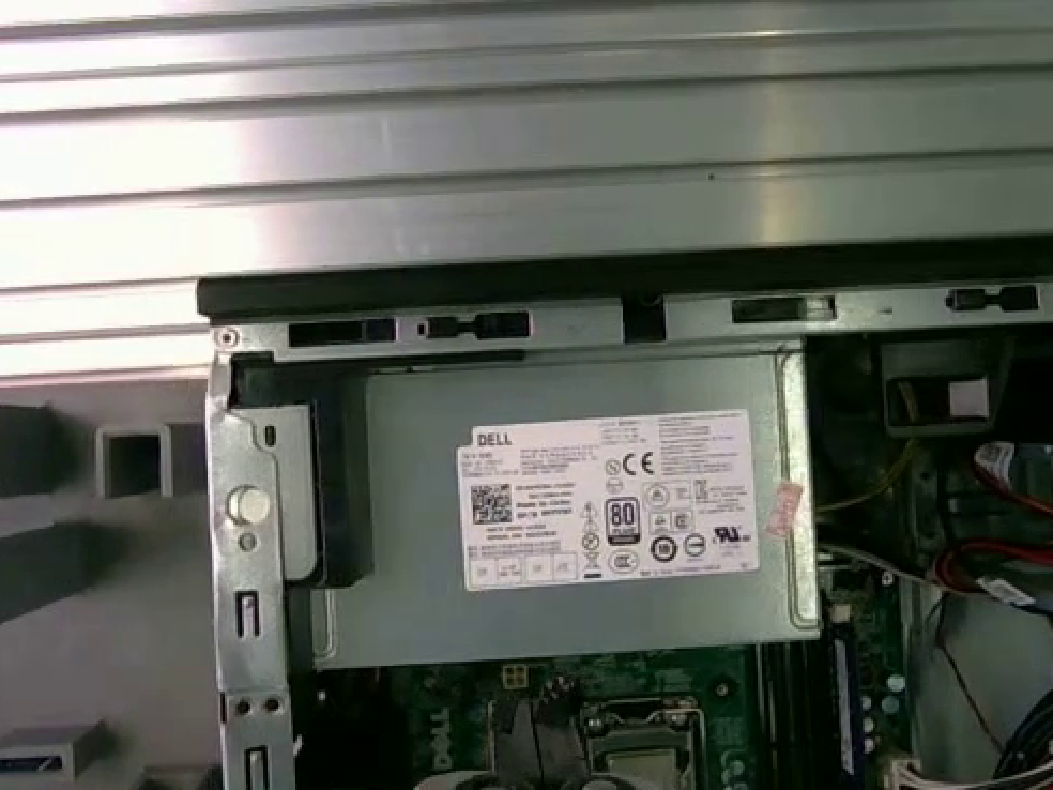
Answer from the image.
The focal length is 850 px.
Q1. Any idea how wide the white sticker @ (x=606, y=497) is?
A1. Around 1.6 in

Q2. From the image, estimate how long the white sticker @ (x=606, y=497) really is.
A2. Around 3.0 in

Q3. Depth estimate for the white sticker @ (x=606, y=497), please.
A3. Around 8.7 in

